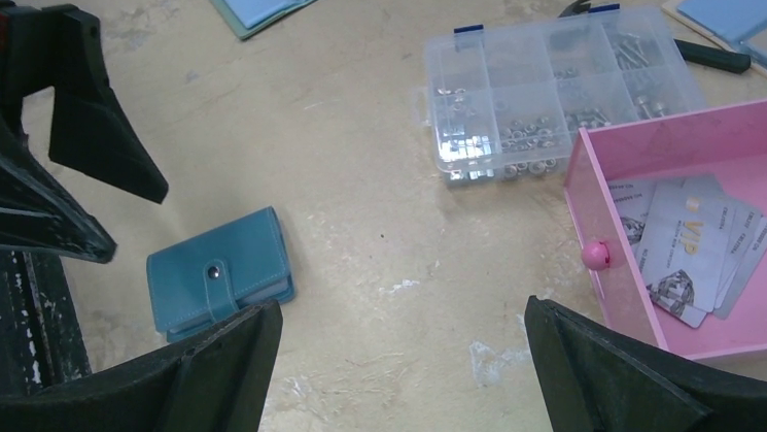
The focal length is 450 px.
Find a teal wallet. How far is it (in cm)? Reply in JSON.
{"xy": [214, 274], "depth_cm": 33.5}
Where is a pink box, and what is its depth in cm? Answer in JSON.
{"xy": [763, 142], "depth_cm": 32.7}
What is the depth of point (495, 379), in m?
0.299
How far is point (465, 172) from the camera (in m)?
0.357
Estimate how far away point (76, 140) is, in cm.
29.1
